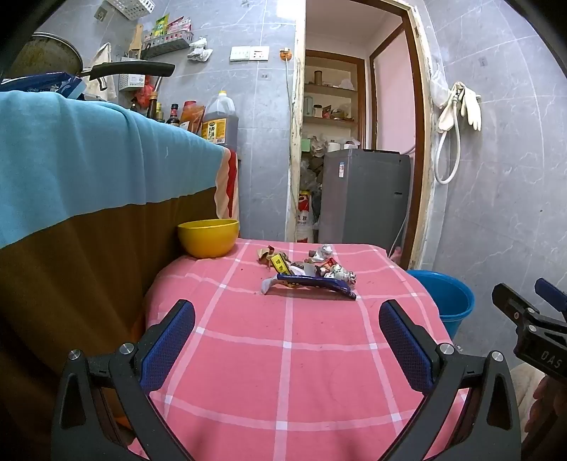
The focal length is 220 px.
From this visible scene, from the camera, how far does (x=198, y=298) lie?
27.9cm

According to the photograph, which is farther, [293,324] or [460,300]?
[460,300]

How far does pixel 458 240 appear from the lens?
0.816 m

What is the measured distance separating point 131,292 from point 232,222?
0.295m

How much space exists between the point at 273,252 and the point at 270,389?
0.292 metres

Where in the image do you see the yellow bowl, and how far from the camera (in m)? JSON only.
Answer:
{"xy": [208, 237], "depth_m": 0.389}

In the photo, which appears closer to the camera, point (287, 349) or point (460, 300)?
point (287, 349)

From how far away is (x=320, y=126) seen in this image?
1.994 meters

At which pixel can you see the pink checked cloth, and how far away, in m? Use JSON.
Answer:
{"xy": [283, 354], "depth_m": 0.210}

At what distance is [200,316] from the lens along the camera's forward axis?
0.821ft

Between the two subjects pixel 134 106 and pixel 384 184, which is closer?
pixel 134 106

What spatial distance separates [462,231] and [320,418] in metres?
1.073

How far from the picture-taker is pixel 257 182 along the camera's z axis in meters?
0.868

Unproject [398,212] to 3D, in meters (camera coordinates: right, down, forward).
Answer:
(0.770, -0.179, 1.323)

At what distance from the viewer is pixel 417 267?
3.391 ft

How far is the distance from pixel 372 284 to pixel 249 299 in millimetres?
215

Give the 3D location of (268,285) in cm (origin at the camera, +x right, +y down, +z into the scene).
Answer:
(-2.4, 6.9, 31.6)

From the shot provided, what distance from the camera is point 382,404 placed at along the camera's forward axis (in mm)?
144

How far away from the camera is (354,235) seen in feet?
4.411
